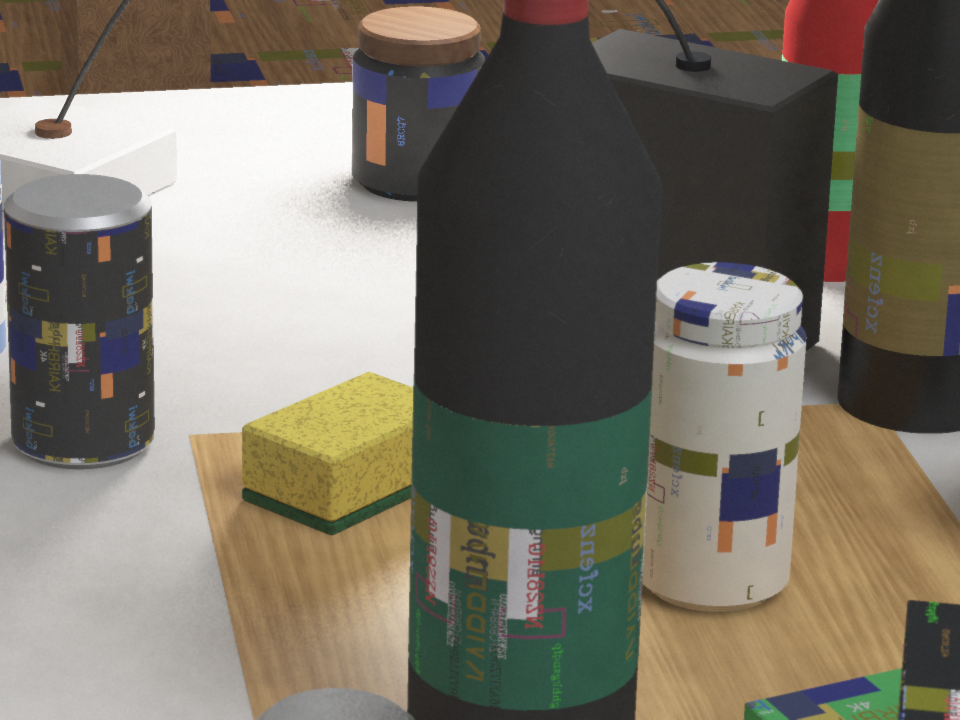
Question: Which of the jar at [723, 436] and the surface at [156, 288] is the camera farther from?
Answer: the surface at [156, 288]

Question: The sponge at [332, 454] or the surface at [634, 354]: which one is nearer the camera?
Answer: the surface at [634, 354]

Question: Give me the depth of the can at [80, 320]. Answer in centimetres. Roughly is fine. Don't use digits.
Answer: one hundred forty-six centimetres

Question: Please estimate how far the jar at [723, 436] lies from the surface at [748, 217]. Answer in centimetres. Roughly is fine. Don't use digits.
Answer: twenty-five centimetres

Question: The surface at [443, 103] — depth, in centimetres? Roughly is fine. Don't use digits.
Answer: one hundred eighty-one centimetres

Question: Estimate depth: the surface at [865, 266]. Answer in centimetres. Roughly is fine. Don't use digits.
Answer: one hundred fifty-four centimetres

